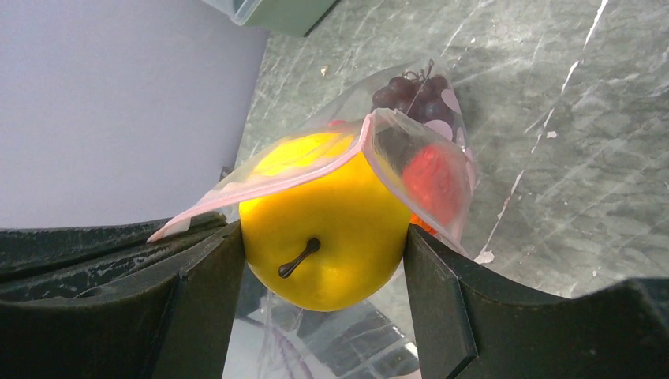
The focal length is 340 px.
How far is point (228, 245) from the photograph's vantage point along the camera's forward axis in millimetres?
123

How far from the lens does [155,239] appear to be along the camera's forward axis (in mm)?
127

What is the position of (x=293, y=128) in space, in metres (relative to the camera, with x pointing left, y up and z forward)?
(0.078, 0.097, 0.560)

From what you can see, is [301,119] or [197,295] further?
[301,119]

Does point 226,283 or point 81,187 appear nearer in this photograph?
point 226,283

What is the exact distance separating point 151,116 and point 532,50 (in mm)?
570

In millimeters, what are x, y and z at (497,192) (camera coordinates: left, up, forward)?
(-150, -4, 327)

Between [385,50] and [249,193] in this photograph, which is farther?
[385,50]

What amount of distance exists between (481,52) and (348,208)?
29.6cm

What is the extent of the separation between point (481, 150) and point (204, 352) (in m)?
0.311

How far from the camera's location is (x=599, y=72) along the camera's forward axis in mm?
275

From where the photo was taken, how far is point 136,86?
1.806 ft

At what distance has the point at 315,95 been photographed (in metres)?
0.525

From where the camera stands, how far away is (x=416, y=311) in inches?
5.10

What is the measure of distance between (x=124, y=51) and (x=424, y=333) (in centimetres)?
60.2

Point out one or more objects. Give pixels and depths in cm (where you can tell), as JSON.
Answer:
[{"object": "yellow-orange round fruit", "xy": [331, 214], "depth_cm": 12.9}, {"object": "zipper strip", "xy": [268, 185], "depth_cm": 12.6}, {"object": "red fruit", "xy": [431, 177]}]

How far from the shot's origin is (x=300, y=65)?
21.82 inches

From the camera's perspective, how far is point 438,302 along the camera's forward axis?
10.1 cm
